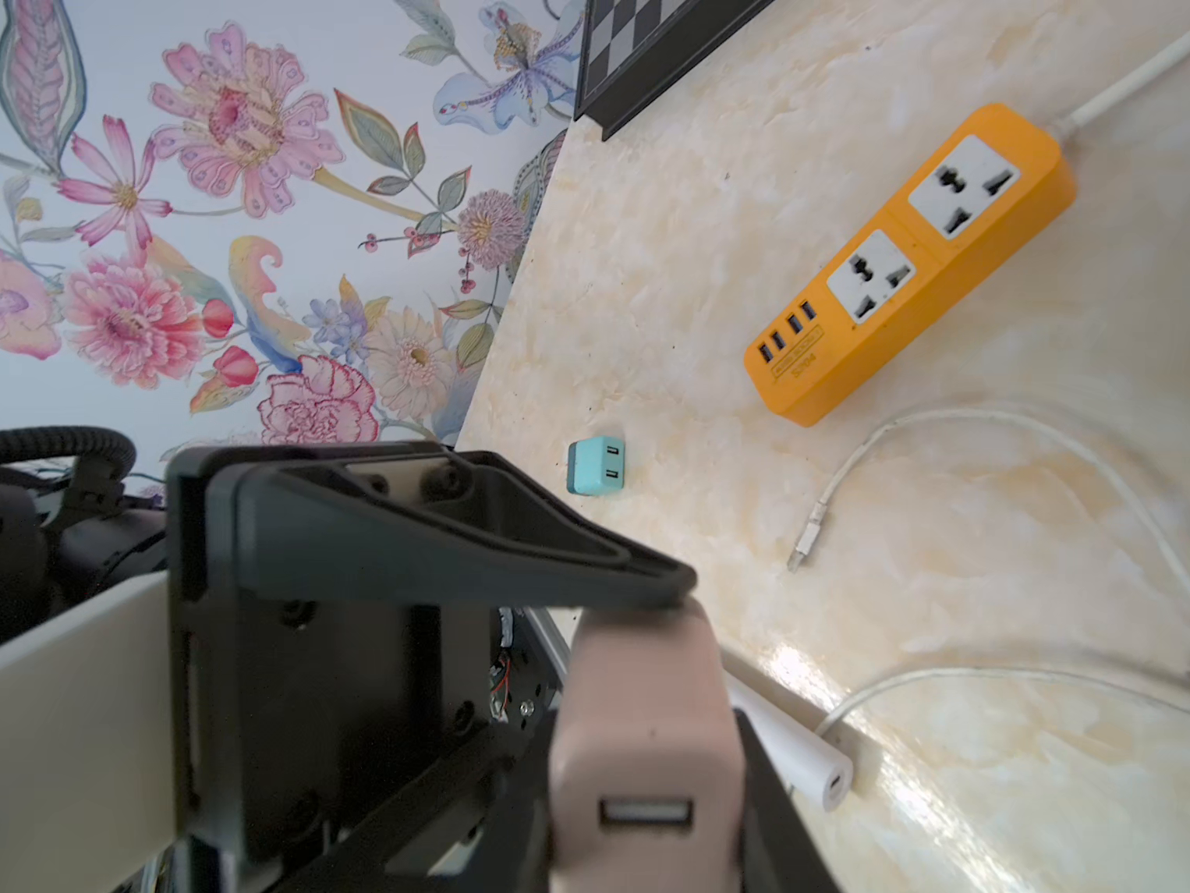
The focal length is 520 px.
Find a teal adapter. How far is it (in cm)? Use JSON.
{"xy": [598, 456], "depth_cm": 41.5}
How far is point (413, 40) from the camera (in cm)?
55.5
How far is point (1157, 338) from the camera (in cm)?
19.9
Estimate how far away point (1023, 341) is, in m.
0.231
